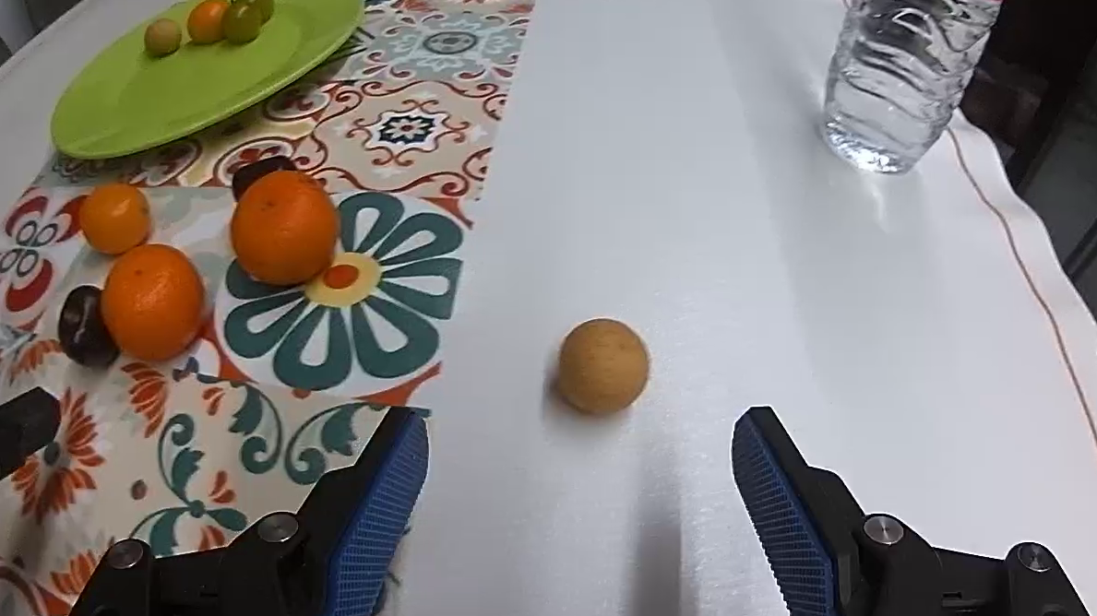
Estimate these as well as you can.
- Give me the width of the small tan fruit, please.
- 2.6 cm
